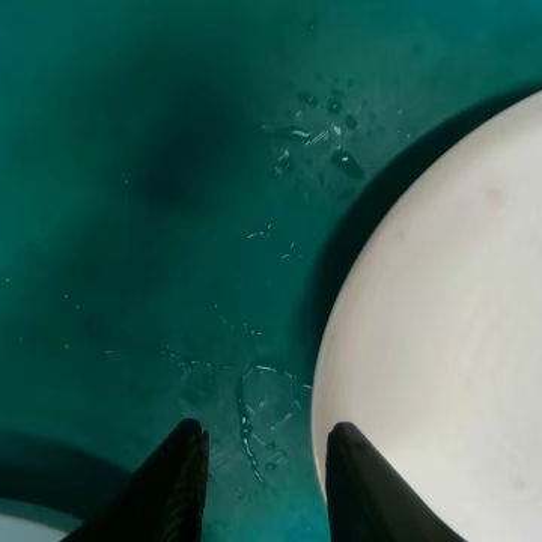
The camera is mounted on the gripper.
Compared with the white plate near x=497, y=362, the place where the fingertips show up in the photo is lower.
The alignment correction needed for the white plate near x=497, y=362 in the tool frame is 7 cm right and 2 cm down.
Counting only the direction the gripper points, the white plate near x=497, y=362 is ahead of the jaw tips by 6 cm.
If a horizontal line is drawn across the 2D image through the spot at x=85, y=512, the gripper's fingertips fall above it.
